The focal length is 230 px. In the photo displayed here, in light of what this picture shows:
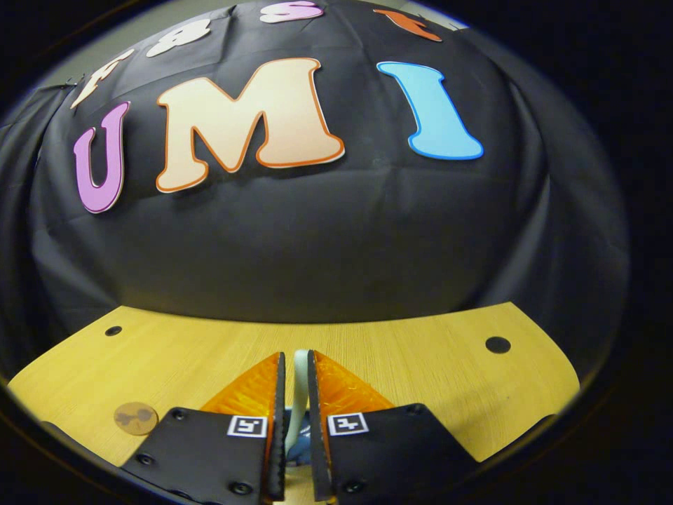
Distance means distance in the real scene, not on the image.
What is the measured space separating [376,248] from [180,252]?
0.389 m

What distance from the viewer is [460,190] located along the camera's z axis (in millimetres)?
367

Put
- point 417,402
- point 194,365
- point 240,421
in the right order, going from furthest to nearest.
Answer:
point 194,365
point 417,402
point 240,421

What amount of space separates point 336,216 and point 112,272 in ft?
1.793

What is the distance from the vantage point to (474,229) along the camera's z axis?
15.32 inches

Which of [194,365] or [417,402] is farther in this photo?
[194,365]

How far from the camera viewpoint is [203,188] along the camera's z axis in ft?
1.132

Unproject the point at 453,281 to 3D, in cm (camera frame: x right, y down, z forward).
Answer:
(24.6, 6.5, 41.7)

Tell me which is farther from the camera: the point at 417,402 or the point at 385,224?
the point at 385,224

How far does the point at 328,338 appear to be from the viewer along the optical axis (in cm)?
37.5

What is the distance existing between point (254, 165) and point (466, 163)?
1.310 feet

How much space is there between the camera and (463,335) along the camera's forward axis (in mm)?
335

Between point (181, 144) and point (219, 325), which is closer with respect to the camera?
point (181, 144)

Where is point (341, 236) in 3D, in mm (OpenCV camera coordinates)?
(8, -30, 384)

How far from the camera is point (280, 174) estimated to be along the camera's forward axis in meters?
0.350

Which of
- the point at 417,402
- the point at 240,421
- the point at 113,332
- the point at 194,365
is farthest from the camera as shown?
the point at 113,332

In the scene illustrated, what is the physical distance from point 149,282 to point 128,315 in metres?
0.190

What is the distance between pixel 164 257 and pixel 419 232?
1.683 ft

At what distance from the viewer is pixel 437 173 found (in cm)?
35.8

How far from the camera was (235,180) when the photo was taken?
348mm

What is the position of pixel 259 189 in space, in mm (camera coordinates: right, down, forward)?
(-129, -125, 355)

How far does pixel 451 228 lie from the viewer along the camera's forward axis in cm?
38.6

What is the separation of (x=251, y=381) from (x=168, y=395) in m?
0.270
